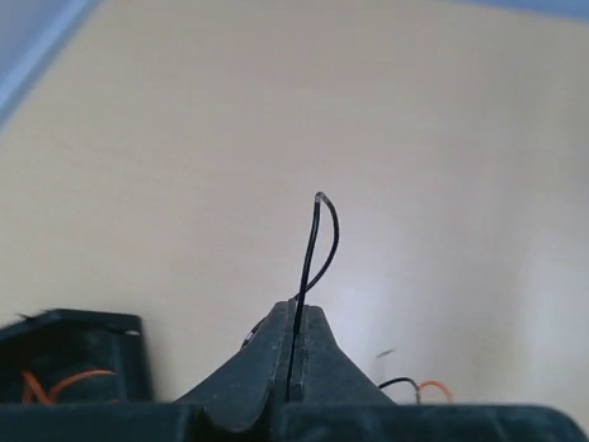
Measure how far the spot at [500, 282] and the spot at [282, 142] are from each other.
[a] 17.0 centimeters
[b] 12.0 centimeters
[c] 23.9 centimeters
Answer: [c] 23.9 centimeters
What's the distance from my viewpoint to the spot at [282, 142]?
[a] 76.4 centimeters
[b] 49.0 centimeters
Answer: [b] 49.0 centimeters
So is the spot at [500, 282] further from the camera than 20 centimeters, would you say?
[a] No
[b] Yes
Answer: [b] Yes
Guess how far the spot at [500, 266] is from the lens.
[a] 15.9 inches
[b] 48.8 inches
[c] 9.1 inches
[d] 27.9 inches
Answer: [a] 15.9 inches
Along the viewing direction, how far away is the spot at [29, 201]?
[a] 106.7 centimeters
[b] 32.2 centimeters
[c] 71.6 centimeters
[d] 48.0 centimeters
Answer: [d] 48.0 centimeters
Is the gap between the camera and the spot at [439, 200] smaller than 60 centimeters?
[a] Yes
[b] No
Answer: [a] Yes
